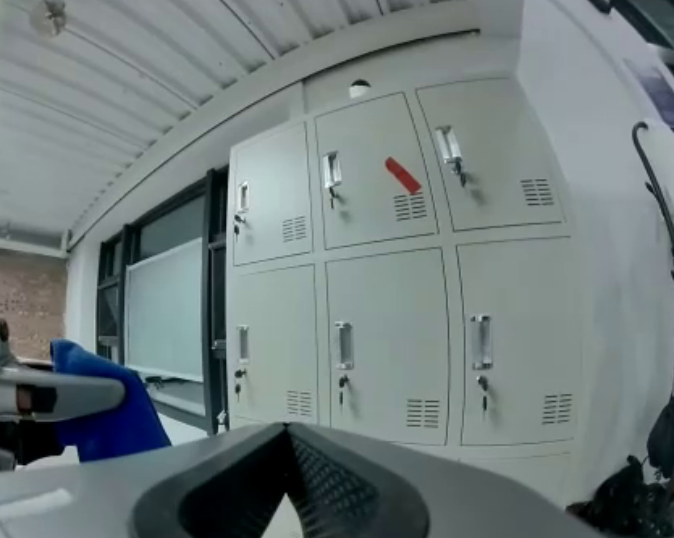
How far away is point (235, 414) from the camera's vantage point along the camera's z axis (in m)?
0.56

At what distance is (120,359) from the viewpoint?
1905mm

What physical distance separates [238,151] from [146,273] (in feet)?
6.99

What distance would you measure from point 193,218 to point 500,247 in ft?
7.45

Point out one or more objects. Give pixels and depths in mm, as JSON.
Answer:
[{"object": "lockers", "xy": [395, 304], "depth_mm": 518}, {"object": "cloth", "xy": [134, 424], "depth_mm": 125}]

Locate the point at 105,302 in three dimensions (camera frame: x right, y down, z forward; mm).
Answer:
(-3077, 358, 2361)

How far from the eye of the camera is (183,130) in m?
1.63

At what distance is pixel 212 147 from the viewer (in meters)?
1.61

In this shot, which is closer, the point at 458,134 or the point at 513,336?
the point at 513,336

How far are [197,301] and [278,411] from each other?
1.53 meters

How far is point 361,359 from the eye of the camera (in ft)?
1.68

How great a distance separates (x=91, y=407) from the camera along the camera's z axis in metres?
0.10

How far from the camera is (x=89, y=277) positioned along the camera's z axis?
2.38 m

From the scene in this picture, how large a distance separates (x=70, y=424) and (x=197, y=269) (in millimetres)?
1937

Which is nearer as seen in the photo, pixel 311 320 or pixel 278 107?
pixel 311 320

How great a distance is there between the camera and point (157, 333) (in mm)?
1834

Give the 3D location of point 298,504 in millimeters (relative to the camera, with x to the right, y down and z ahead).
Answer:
(-12, 101, 75)

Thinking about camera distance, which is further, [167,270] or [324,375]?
[167,270]
